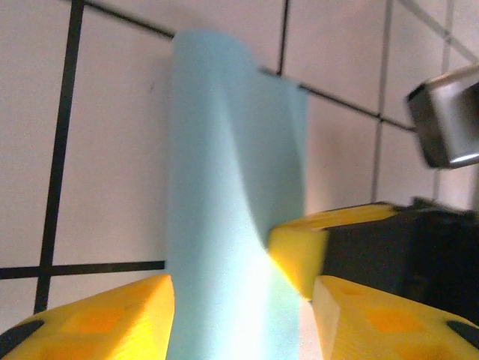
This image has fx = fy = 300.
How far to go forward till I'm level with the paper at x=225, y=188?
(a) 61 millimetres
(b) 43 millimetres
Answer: a
